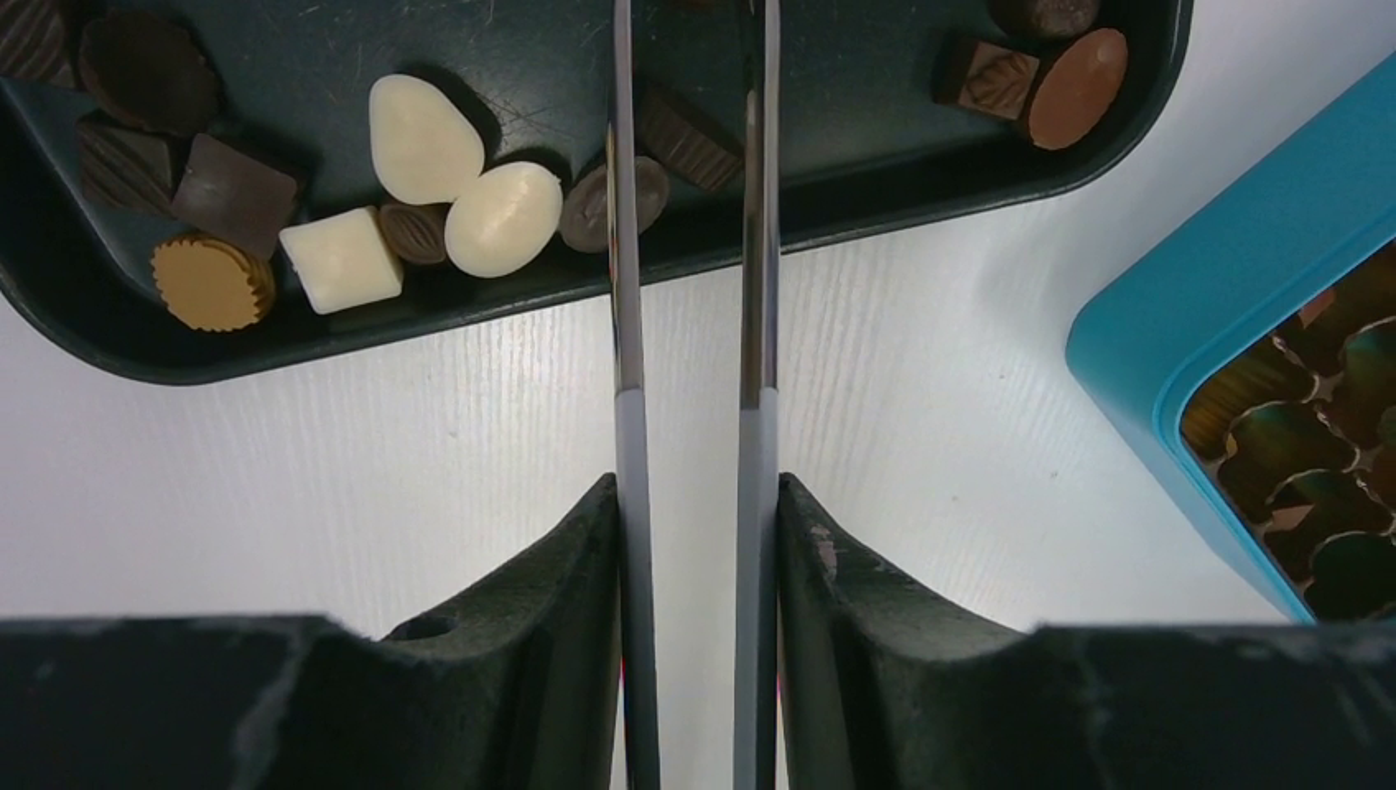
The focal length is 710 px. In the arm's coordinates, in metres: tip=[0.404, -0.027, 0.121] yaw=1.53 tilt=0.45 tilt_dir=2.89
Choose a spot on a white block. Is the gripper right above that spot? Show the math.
White block: at (346, 264)
Spot straight below the gripper: (670, 316)
Gap right in the picture ≈ -0.095 m
Gap up in the picture ≈ 0.028 m
Picture right, in the arm's axes = (cos(yaw), sin(yaw)) = (cos(1.53), sin(1.53)) = (0.041, 0.999)
Picture up, in the arm's axes = (-sin(yaw), cos(yaw)) = (-0.999, 0.041)
Move = gap right · picture right + gap up · picture up = -0.095 · (0.041, 0.999) + 0.028 · (-0.999, 0.041) = (-0.032, -0.094) m
Goal = tip + move = (0.404, -0.027) + (-0.032, -0.094) = (0.372, -0.121) m
Distance to move = √((-0.032)² + (-0.094)²) = 0.099 m
Lined up (within 0.02 m)? 0.099 ≥ 0.02, so no
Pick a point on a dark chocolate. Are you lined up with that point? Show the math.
Dark chocolate: at (147, 78)
Spot straight below the gripper: (670, 316)
Gap right in the picture ≈ -0.134 m
Gap up in the picture ≈ 0.079 m
Picture right, in the arm's axes = (cos(yaw), sin(yaw)) = (cos(1.53), sin(1.53)) = (0.041, 0.999)
Picture up, in the arm's axes = (-sin(yaw), cos(yaw)) = (-0.999, 0.041)
Move = gap right · picture right + gap up · picture up = -0.134 · (0.041, 0.999) + 0.079 · (-0.999, 0.041) = (-0.084, -0.131) m
Goal = tip + move = (0.404, -0.027) + (-0.084, -0.131) = (0.320, -0.158) m
Distance to move = √((-0.084)² + (-0.131)²) = 0.156 m
Lined up (within 0.02 m)? 0.156 ≥ 0.02, so no
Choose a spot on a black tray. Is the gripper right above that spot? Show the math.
Black tray: at (894, 163)
Spot straight below the gripper: (670, 316)
Gap right in the picture ≈ 0.074 m
Gap up in the picture ≈ 0.050 m
Picture right, in the arm's axes = (cos(yaw), sin(yaw)) = (cos(1.53), sin(1.53)) = (0.041, 0.999)
Picture up, in the arm's axes = (-sin(yaw), cos(yaw)) = (-0.999, 0.041)
Move = gap right · picture right + gap up · picture up = 0.074 · (0.041, 0.999) + 0.050 · (-0.999, 0.041) = (-0.047, 0.076) m
Goal = tip + move = (0.404, -0.027) + (-0.047, 0.076) = (0.357, 0.049) m
Distance to move = √((-0.047)² + 0.076²) = 0.089 m
Lined up (within 0.02 m)? 0.089 ≥ 0.02, so no
